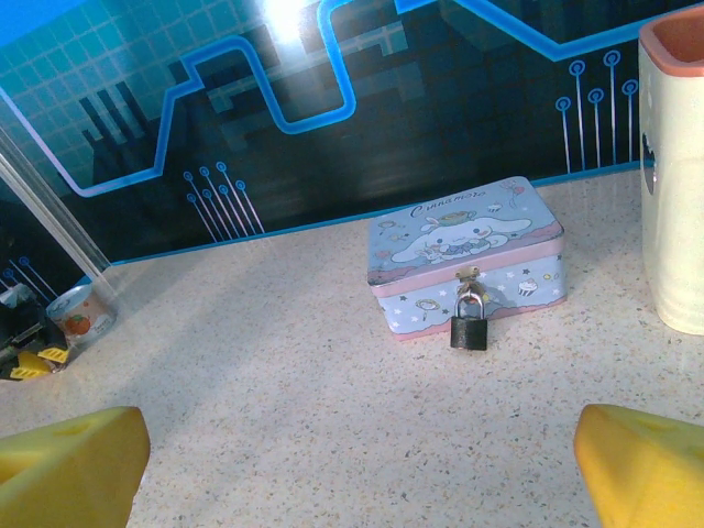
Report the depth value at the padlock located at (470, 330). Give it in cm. 37.7 cm or so.
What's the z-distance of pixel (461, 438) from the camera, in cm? I'd estimate 32.3 cm.
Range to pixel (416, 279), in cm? I'd say 38.1 cm.
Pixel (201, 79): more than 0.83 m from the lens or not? no
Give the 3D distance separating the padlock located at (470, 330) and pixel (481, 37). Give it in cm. Best guess: 36.5 cm.
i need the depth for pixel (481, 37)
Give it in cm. It's roughly 51.7 cm from the lens.
